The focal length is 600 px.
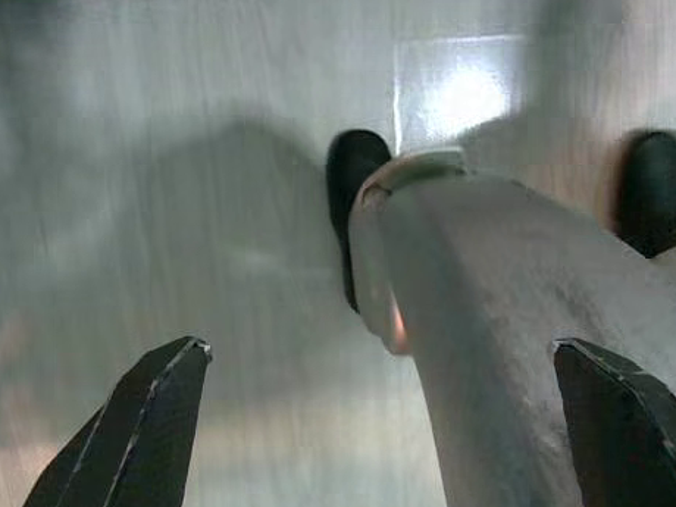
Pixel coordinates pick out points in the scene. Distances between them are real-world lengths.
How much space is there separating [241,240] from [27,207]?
0.696 feet

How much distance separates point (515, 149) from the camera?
59.6 centimetres

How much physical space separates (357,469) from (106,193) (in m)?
0.406

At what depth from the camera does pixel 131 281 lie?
0.610 m

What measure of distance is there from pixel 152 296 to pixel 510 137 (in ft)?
1.303

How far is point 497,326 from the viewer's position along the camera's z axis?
0.137m

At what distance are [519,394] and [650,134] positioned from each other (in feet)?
1.871

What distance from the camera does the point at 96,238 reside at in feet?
1.966

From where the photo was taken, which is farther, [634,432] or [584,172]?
[584,172]

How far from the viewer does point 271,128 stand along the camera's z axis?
58.4 centimetres

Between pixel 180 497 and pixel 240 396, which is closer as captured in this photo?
pixel 180 497

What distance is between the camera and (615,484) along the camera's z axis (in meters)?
0.086

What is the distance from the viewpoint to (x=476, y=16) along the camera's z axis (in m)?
0.572

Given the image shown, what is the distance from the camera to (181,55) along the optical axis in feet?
1.860

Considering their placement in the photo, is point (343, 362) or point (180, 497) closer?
point (180, 497)

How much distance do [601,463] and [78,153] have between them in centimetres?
58.5

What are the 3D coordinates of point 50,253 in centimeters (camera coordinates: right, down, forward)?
(-29.0, 0.0, 60.0)

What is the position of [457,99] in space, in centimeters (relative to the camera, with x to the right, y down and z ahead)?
(11.6, -15.0, 58.5)

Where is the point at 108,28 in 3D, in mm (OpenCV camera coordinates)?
(-213, -208, 559)

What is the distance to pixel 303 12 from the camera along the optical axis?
0.564 m

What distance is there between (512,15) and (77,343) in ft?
1.794
